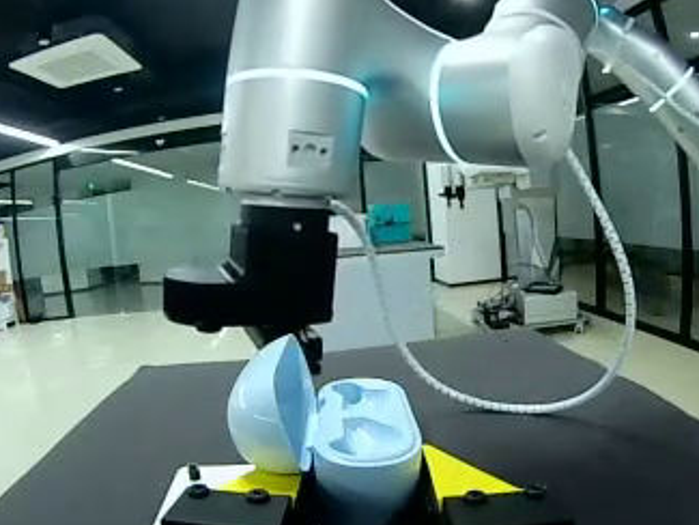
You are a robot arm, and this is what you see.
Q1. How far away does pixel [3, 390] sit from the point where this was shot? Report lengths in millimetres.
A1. about 2410 millimetres

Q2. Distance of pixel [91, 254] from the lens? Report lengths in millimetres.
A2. about 4837 millimetres

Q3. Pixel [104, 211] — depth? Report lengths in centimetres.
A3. about 486.1 centimetres

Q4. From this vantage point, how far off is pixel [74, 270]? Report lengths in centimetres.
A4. about 482.0 centimetres

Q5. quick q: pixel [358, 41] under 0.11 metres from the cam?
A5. no

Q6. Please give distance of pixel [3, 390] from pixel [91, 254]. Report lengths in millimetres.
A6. about 2695 millimetres

